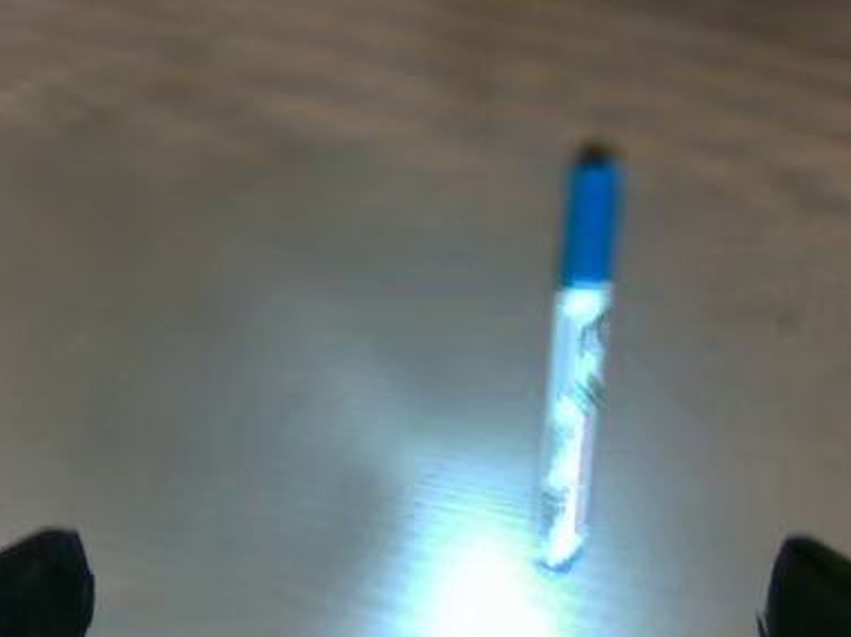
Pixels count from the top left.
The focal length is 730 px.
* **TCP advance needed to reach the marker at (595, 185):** 154 mm
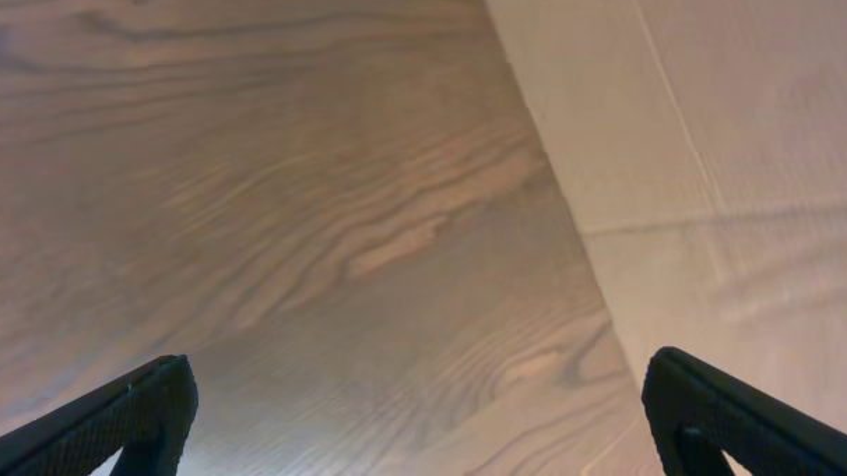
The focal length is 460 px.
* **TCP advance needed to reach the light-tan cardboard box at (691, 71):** 308 mm
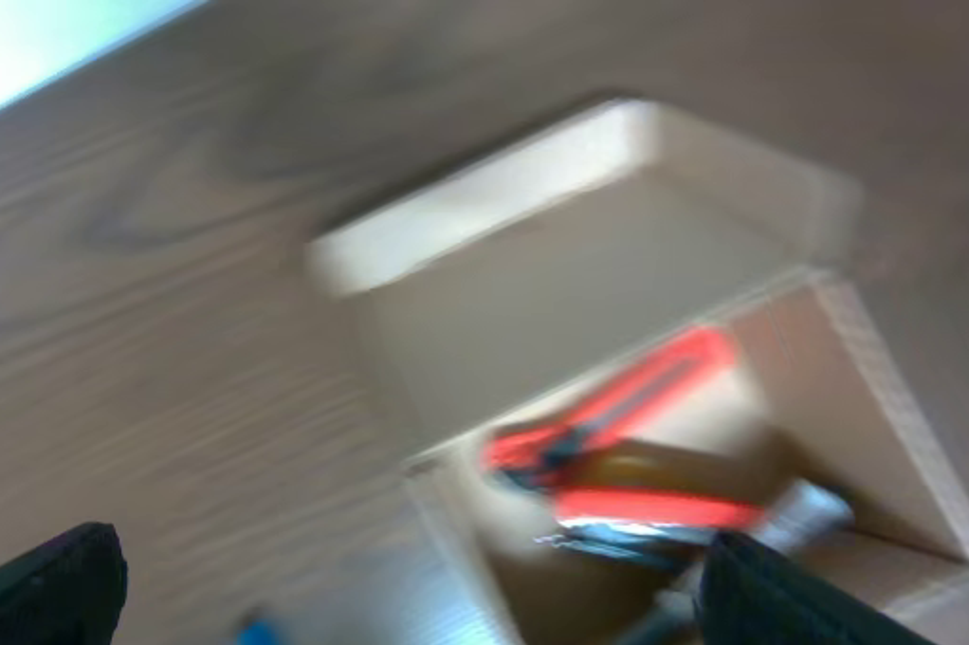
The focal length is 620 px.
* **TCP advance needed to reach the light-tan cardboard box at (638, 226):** 246 mm
